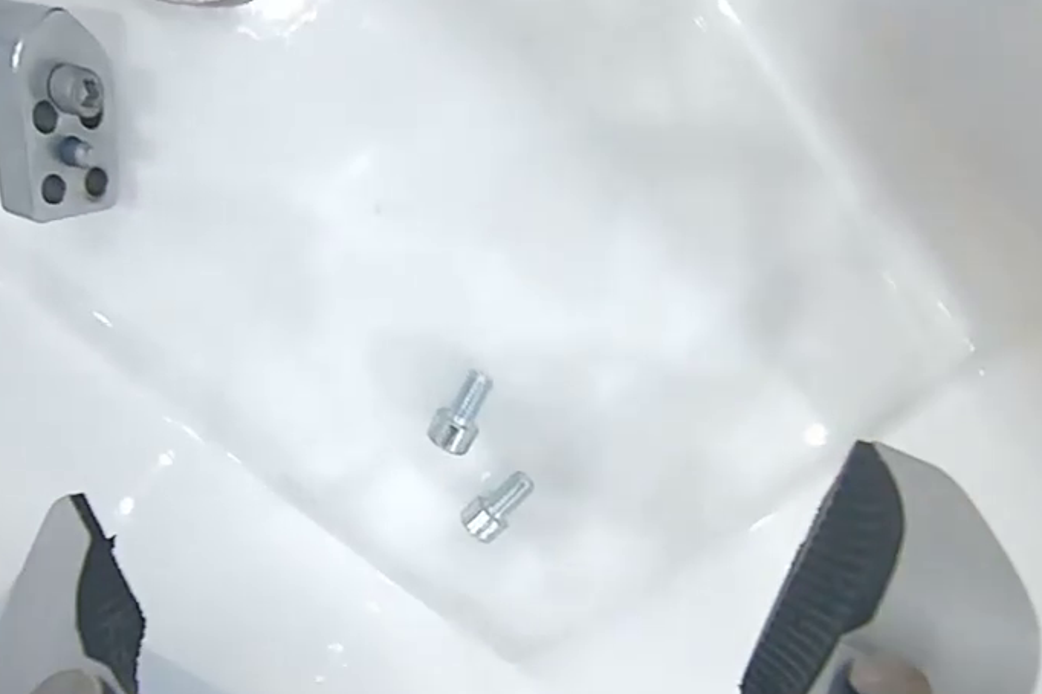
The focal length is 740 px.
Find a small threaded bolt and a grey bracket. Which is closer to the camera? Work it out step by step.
Small threaded bolt: pixel (485, 514), depth ≈ 23.0 cm
Grey bracket: pixel (49, 83), depth ≈ 16.2 cm
Comparison: 16.2 < 23.0
Answer: grey bracket
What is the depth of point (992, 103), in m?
0.158
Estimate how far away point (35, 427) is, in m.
0.225
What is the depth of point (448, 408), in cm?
21.3
